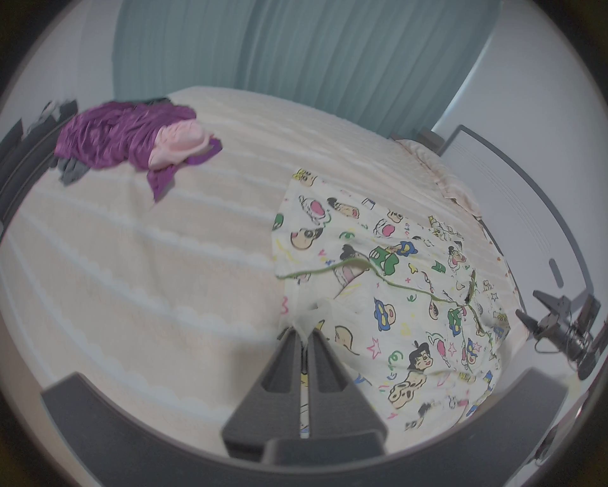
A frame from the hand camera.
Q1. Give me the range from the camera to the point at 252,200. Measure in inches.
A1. ~9.3in.

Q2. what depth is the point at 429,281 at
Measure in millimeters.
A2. ~230mm.

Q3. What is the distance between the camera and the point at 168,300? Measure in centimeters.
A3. ~12.8cm.

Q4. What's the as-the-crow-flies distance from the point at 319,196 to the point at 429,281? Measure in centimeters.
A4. ~24.2cm.

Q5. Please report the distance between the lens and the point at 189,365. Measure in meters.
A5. ~0.103m.

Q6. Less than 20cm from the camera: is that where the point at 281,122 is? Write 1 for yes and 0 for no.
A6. 0

